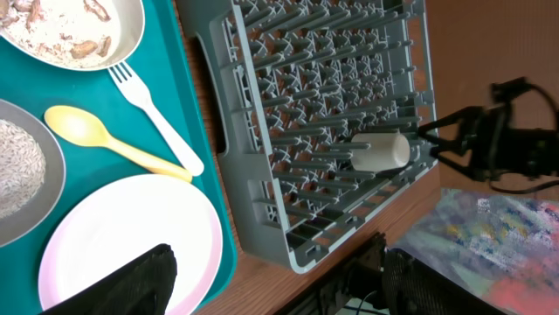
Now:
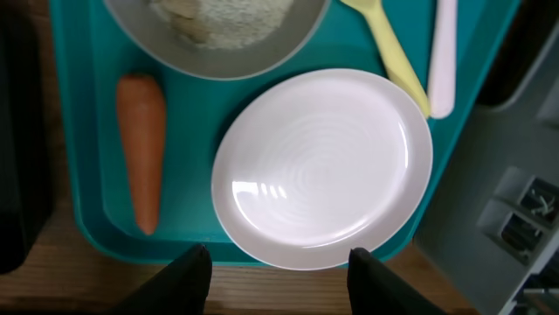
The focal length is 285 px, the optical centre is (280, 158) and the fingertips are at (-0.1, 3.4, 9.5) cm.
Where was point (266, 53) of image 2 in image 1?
[42, 203]
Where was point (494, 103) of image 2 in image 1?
[223, 150]
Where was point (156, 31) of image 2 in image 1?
out of view
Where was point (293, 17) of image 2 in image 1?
[50, 172]
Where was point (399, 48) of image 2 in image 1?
[142, 152]
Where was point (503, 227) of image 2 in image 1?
[268, 215]
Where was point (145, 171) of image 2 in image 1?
out of view
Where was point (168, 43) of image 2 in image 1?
out of view
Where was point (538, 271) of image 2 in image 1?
[287, 228]
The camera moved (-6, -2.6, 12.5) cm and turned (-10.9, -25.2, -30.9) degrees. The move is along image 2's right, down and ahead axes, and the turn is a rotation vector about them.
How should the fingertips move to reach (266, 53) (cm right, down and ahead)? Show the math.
Same point in image 1: (42, 203)
Lens distortion: too large to triangulate
Depth ≈ 18.1 cm
Right of the camera = (x − centre x) × depth ÷ focal length = (266 − 280) × 18.1 ÷ 285 = -0.9 cm
Down from the camera = (y − centre y) × depth ÷ focal length = (53 − 158) × 18.1 ÷ 285 = -6.7 cm
Offset = (right, down, depth) − fingertips = (-0.9, -6.7, 18.1) − (-0.1, 3.4, 9.5) = (-0.8, -10.1, 8.6) cm
Would closing now pinch that exact spot? no
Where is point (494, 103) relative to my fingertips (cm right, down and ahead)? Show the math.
Same point in image 1: (223, 150)
Lens distortion: small
Without the rotation = (223, 150) rotated by (10.9, 25.2, 30.9) degrees = (373, 101)
Disparity in x = 373 − 494 = -121 px
Pixels from centre = 373 − 280 = 93 px
Depth = (focal length × move right − pixels from centre × move ahead) ÷ disparity = (285 × (-6) − 93 × 12.5) ÷ (-121) = (-1710 − 1162.5) ÷ (-121) = -2872.5 ÷ (-121) = 23.7 cm
Right of the camera ≈ 18.1 cm
Down from the camera ≈ -4.6 cm
Offset = (right, down, depth) − fingertips = (18.1, -4.6, 23.7) − (-0.1, 3.4, 9.5) = (18.2, -8.0, 14.2) cm
Would closing now pinch that exact spot? no
